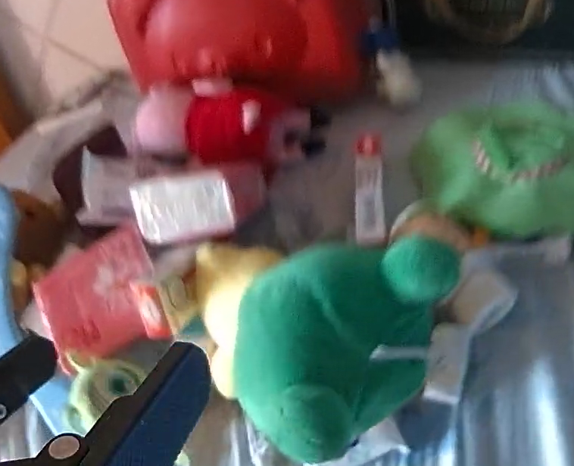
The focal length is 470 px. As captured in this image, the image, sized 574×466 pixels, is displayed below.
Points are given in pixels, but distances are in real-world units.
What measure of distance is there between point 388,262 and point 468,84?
1.274ft

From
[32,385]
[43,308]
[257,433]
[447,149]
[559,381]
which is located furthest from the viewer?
[447,149]

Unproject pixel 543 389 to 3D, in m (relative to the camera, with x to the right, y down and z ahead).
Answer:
(0.163, 0.107, 0.262)

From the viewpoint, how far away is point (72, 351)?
34.7 cm

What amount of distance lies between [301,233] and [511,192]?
0.621 ft

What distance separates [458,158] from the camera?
1.310 feet

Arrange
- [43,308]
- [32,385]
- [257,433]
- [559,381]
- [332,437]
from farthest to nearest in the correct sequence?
[43,308] > [257,433] > [559,381] > [332,437] > [32,385]

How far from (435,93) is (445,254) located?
364 mm

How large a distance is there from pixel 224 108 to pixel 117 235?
16.6 centimetres

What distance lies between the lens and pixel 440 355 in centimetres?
28.7

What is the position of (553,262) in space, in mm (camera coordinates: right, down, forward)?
(203, 25, 317)

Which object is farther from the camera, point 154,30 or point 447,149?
point 154,30

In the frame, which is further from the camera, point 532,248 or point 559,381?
point 532,248

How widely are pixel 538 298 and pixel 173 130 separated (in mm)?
384

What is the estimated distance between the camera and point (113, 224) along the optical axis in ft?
1.42

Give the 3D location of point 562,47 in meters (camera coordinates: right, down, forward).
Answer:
(0.335, -0.237, 0.479)

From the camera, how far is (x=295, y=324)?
21.9 centimetres

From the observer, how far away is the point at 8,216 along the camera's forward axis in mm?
394

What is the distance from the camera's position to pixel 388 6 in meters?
0.53

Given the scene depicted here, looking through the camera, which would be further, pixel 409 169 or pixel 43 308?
pixel 409 169

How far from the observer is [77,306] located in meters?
0.36

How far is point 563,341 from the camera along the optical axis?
0.910ft

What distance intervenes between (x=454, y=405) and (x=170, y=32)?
17.90 inches
